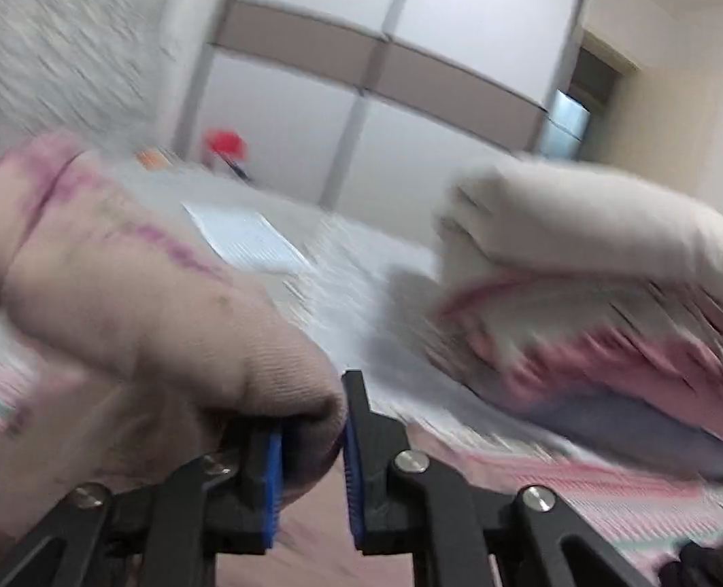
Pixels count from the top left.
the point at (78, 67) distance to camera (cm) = 68.4
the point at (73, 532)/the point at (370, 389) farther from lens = point at (370, 389)
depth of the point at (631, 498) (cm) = 49.1
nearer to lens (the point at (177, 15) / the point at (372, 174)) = point at (177, 15)
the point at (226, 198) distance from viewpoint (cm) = 103.6
